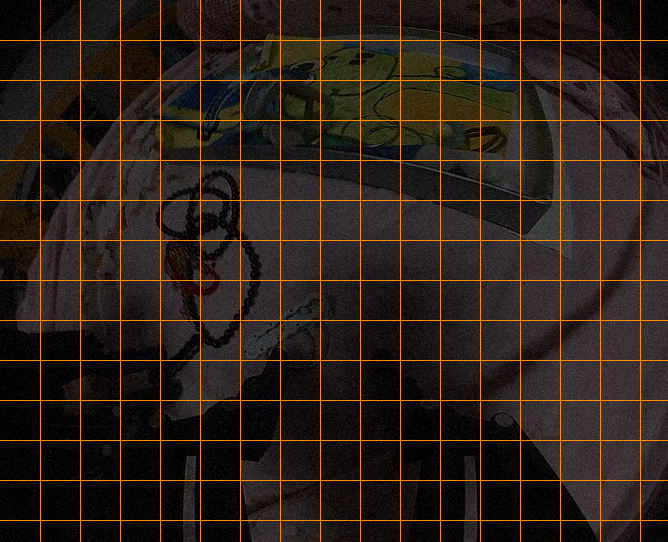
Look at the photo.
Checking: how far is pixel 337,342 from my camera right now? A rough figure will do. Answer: about 13 cm
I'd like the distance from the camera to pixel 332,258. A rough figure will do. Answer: about 14 cm
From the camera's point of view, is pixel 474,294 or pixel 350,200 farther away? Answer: pixel 350,200
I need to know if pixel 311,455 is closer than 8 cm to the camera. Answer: no
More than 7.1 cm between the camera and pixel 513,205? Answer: yes
